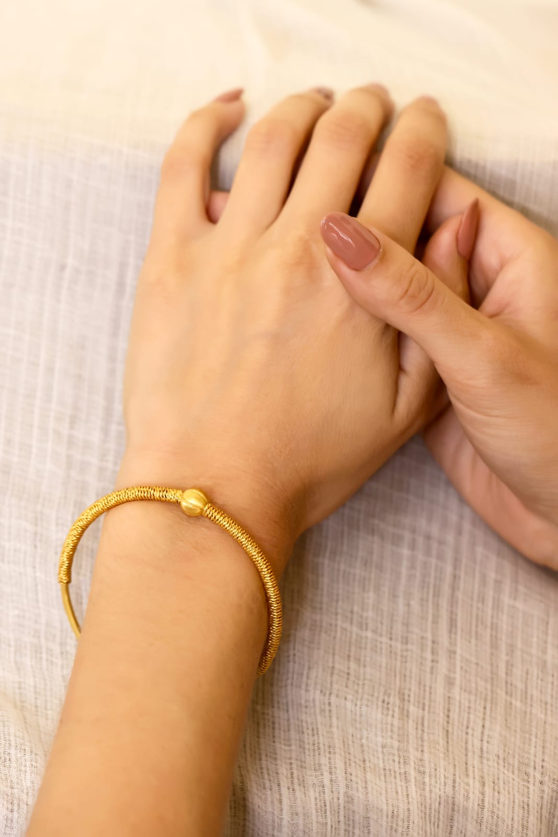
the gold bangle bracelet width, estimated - 6.4cm.
